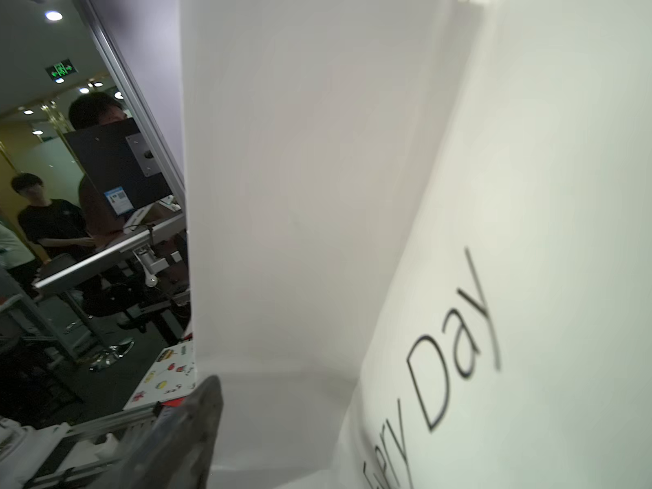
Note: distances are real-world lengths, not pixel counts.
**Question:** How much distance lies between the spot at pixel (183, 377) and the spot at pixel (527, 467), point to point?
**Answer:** 94.1 cm

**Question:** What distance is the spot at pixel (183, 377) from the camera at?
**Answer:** 82.1 cm

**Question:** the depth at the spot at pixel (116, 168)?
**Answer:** 77.4 cm

